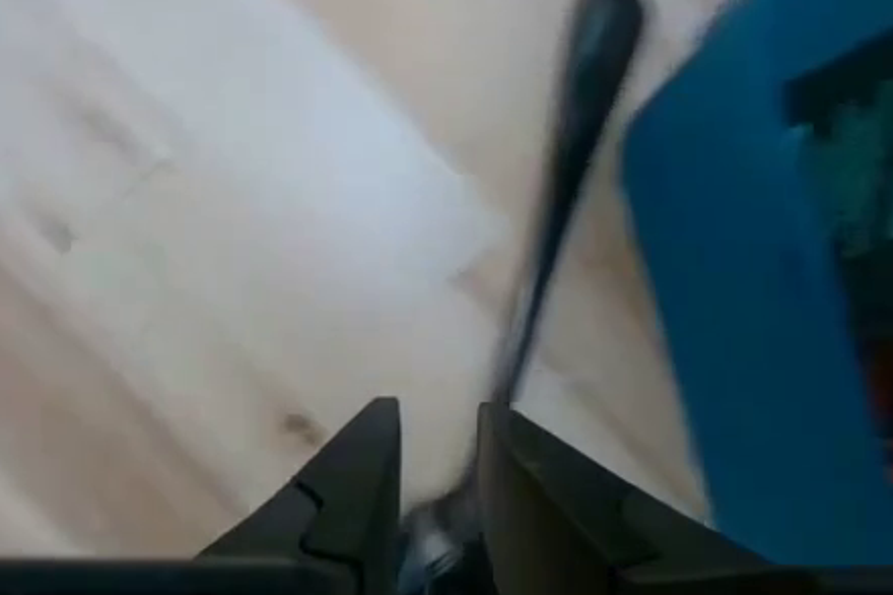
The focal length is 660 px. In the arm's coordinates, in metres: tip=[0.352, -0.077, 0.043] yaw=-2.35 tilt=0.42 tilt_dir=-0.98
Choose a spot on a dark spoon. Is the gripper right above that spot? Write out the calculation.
Dark spoon: pixel (555, 189)
Where the gripper would land: (401, 401)
Offset right in the image ~ 0.039 m
Offset up in the image ~ 0.054 m
Image right, in the arm's axes = (cos(yaw), sin(yaw)) = (cos(-2.35), sin(-2.35)) = (-0.703, -0.711)
Image up, in the arm's axes = (-sin(yaw), cos(yaw)) = (0.711, -0.703)
Move = offset right * image right + offset up * image up = 0.039 * (-0.703, -0.711) + 0.054 * (0.711, -0.703) = (0.011, -0.066) m
Goal = tip + move = (0.352, -0.077) + (0.011, -0.066) = (0.363, -0.143) m
Length of the move = sqrt(0.011**2 + (-0.066)**2) = 0.067 m
Lined up (within 0.02 m)? 0.067 >= 0.02, so no
